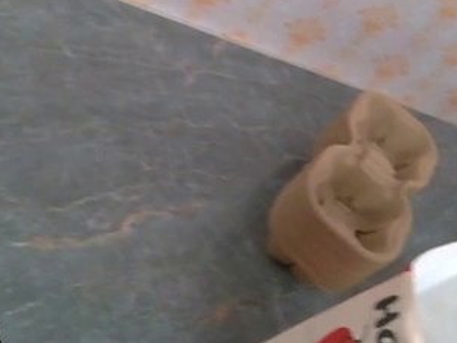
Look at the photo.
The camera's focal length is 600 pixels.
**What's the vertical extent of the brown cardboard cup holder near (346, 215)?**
roughly 10.9 centimetres

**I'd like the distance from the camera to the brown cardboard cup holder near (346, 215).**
roughly 57.3 centimetres

